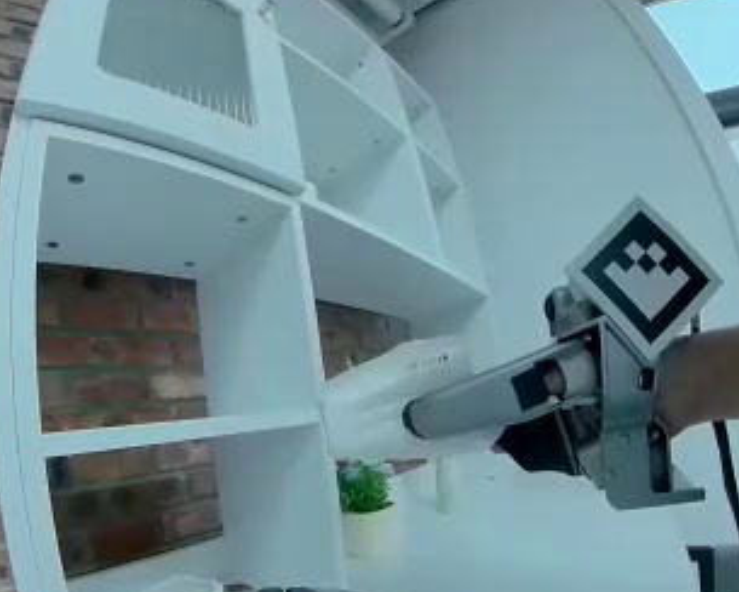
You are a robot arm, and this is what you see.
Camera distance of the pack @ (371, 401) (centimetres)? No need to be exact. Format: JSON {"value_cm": 22}
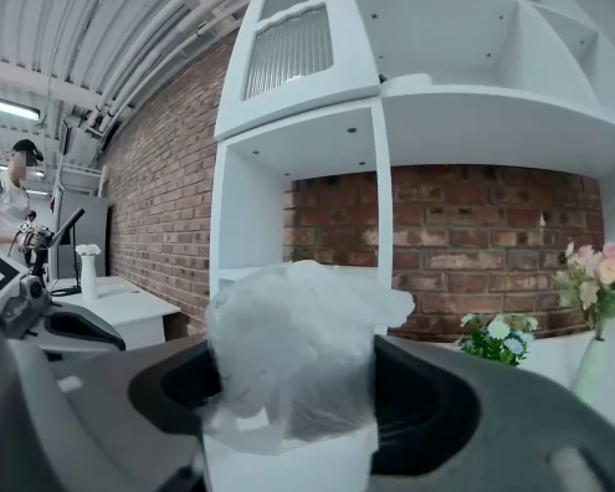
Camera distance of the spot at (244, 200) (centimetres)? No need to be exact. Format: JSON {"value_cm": 36}
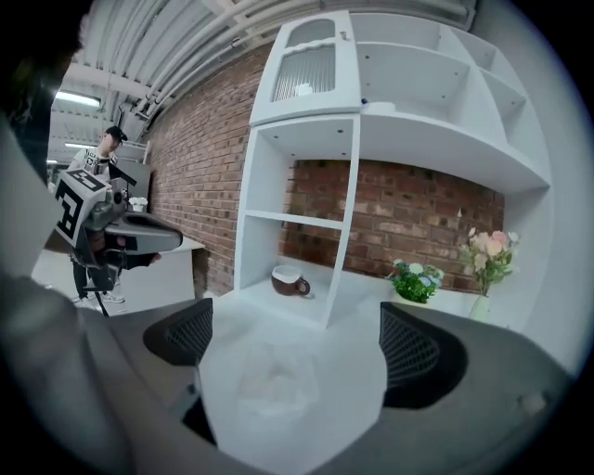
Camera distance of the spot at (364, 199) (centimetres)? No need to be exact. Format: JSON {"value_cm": 52}
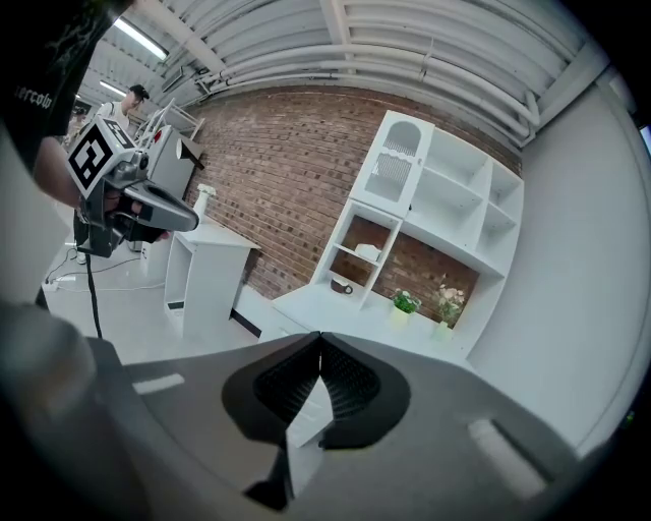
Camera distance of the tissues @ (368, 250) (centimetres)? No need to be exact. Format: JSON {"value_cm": 73}
